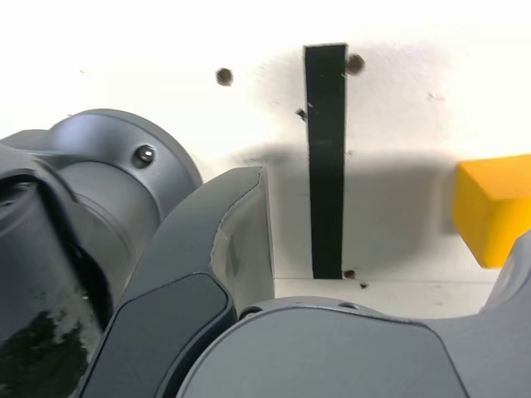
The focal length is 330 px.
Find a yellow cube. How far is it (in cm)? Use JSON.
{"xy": [494, 208], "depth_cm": 14.0}
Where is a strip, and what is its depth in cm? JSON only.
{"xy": [325, 158], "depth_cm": 18.0}
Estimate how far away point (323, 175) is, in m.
0.18
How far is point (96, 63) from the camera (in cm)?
16.8
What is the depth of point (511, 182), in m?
0.15
